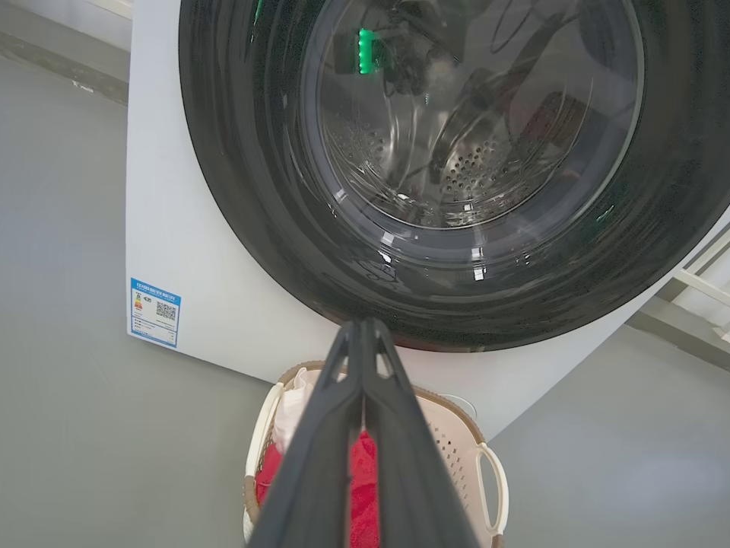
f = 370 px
**What is the depth value of point [281, 292] (millimetres)? Digits only.**
448

**What is the depth value of point [401, 91] (millimetres)? Digits only.**
340

**What is the depth value of point [237, 209] (millimetres)? Digits only.**
348

**What is the depth value of point [115, 141] (millimetres)? Digits only.**
853

